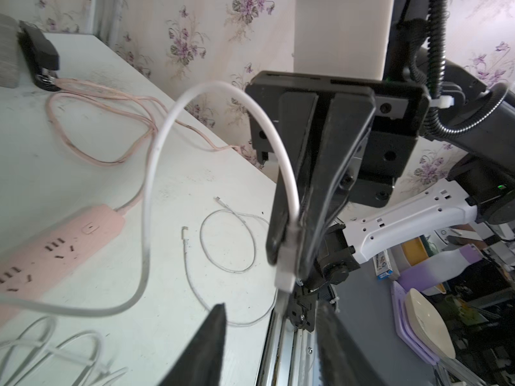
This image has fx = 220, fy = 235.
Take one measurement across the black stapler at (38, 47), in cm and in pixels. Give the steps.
Real size ~ 14.6 cm
Opposite edges: (29, 22), (54, 91)
Size in pixels = sqrt((54 - 29)**2 + (91 - 22)**2) = 73 px
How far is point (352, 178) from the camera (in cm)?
12.8
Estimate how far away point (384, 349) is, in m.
0.517
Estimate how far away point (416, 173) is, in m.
0.644
